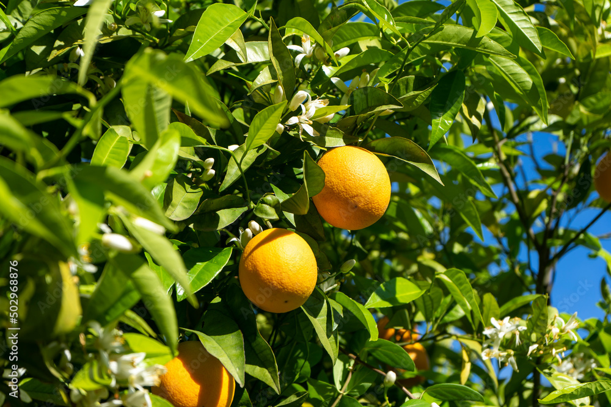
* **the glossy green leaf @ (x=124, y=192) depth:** 45 centimeters
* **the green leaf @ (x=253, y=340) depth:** 67 centimeters
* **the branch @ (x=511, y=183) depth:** 111 centimeters
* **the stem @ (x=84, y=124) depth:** 48 centimeters
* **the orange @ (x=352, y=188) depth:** 66 centimeters
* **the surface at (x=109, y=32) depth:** 74 centimeters
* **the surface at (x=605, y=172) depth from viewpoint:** 100 centimeters
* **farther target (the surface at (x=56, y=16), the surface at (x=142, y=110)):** The surface at (x=56, y=16)
